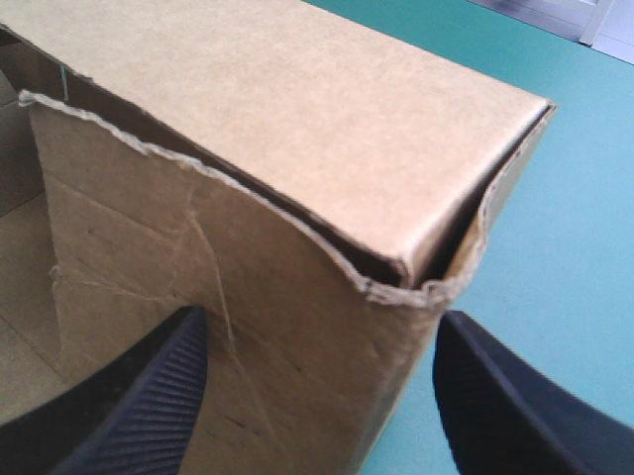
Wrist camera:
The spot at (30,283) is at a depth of 298 mm.
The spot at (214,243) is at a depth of 114 mm.
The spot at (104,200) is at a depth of 128 mm.
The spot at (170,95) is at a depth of 123 mm.
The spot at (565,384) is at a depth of 274 mm.
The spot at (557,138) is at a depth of 397 mm.
